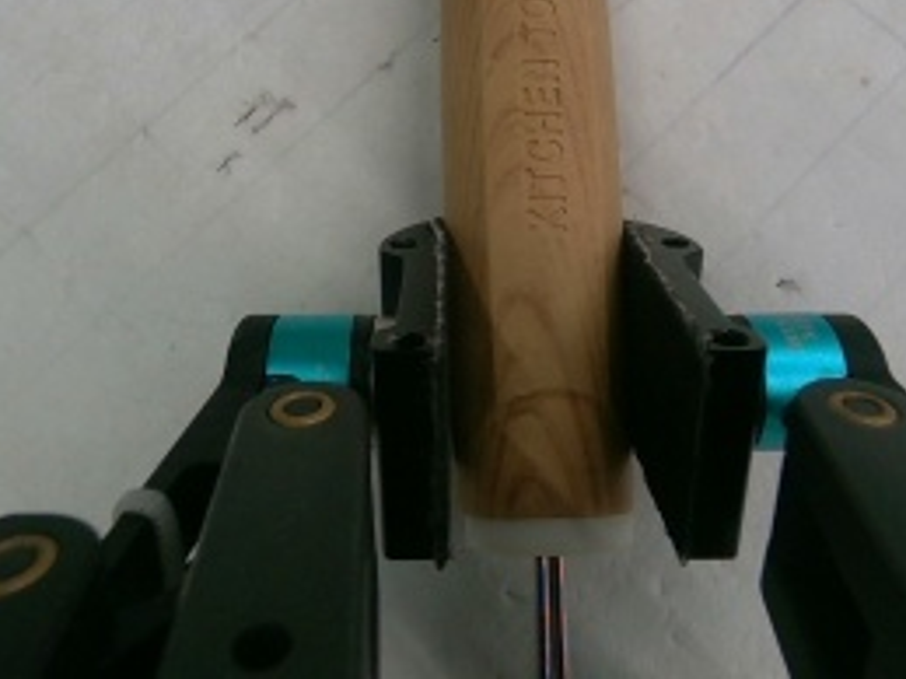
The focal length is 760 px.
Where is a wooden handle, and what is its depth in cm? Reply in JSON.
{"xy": [529, 78], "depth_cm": 8.6}
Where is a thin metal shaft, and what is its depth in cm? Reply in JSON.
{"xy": [554, 586], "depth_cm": 9.2}
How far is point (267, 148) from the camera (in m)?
0.119
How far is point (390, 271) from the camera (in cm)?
8.4
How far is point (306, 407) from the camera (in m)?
0.065
